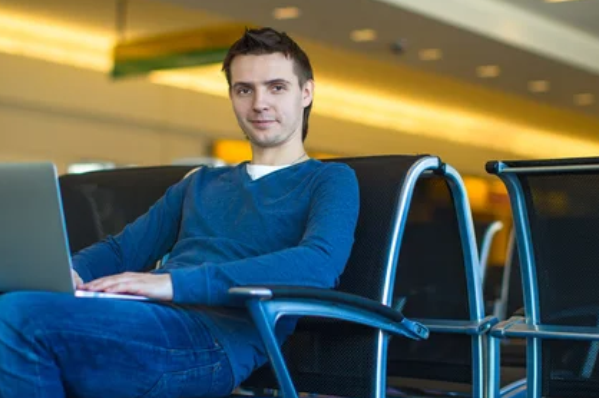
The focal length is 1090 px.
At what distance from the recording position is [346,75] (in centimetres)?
1525

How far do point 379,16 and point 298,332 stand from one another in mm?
8244

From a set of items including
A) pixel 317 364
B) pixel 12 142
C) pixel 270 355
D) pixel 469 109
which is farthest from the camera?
pixel 469 109

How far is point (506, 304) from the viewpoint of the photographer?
14.1 feet

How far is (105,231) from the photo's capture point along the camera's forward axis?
2996 millimetres

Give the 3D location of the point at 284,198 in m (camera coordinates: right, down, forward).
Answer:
(-0.03, 0.00, 2.41)

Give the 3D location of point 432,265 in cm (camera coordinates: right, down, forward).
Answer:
(35, 18, 289)

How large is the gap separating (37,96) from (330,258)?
10721 mm

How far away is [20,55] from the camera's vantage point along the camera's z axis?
39.7 feet

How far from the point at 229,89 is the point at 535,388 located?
965 millimetres

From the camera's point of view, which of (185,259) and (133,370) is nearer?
(133,370)

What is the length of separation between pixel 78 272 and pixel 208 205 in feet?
1.10

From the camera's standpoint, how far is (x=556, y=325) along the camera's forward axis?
7.71 ft

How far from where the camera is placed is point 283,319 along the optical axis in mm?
2263

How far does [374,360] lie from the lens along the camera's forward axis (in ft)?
7.29

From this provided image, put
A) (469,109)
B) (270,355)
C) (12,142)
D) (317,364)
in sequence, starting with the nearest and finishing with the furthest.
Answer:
(270,355) < (317,364) < (12,142) < (469,109)

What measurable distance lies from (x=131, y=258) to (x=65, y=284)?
55cm

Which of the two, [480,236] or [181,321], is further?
[480,236]

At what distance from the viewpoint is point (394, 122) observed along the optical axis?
1793 cm

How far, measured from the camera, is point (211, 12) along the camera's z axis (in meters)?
10.3

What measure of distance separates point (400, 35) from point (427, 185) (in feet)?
28.9

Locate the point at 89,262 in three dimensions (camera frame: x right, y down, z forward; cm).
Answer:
(-48, 15, 252)

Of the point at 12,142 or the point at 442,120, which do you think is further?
the point at 442,120
